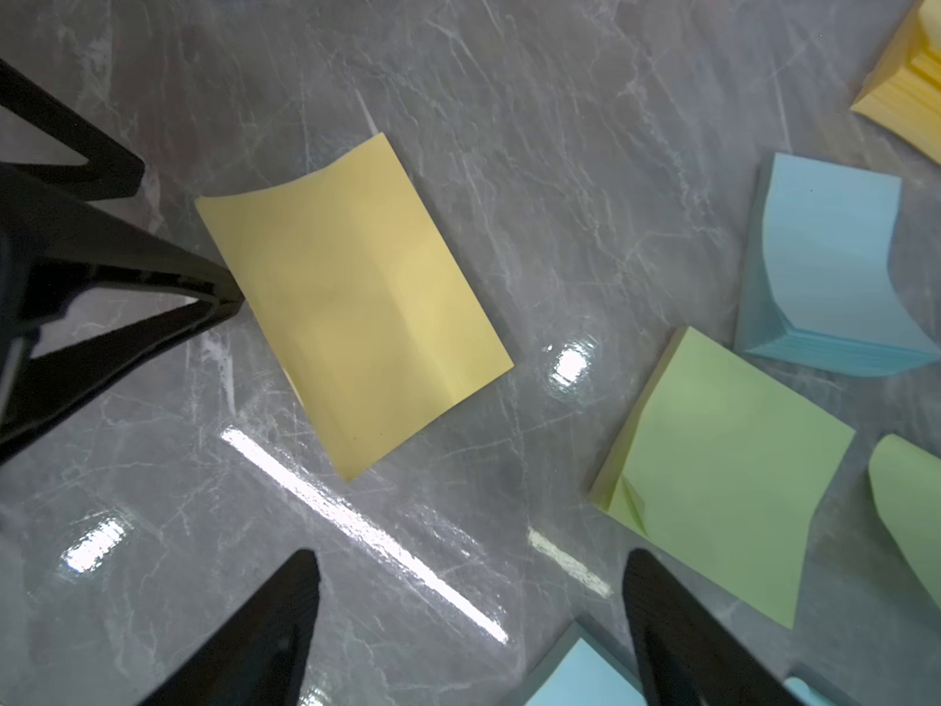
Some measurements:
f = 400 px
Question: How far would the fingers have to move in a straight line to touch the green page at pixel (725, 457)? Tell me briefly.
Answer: Right now, the green page at pixel (725, 457) is 0.115 m from the gripper tips.

